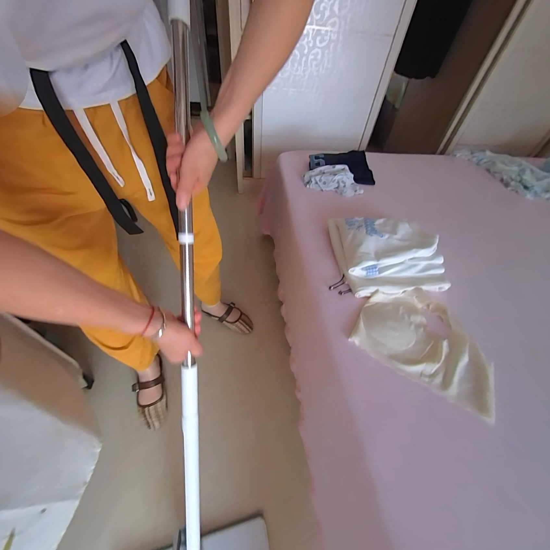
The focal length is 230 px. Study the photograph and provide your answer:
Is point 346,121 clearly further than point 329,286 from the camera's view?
Yes

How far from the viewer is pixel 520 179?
1028mm

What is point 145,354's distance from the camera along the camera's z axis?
0.706m

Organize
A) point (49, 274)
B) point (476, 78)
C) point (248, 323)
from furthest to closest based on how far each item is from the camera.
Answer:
point (476, 78) > point (248, 323) > point (49, 274)

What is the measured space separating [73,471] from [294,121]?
171.4cm

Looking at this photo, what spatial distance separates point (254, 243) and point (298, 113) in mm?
864

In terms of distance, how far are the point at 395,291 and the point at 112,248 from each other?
2.119ft

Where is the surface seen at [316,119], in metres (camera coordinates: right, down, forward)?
(0.241, -0.911, 1.362)

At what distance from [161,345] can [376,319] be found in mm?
424

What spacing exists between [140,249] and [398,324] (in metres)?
1.084

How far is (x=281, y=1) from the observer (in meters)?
0.274

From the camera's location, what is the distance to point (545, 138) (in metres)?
1.468

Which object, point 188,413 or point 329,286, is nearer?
point 188,413

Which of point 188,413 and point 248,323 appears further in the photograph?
point 248,323

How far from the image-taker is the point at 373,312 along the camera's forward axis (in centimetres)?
52.2

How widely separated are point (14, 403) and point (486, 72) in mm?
2315

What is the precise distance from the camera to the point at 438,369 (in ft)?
1.490

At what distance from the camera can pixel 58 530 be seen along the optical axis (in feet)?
1.570

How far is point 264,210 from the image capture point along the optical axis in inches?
50.31

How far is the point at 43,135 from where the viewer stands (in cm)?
34.1

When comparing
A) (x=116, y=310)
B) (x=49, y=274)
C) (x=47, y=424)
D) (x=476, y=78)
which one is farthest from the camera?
(x=476, y=78)

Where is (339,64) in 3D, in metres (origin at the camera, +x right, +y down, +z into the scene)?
(0.336, -1.104, 1.218)

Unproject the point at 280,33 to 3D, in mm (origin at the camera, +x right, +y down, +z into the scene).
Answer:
(7, -299, 288)
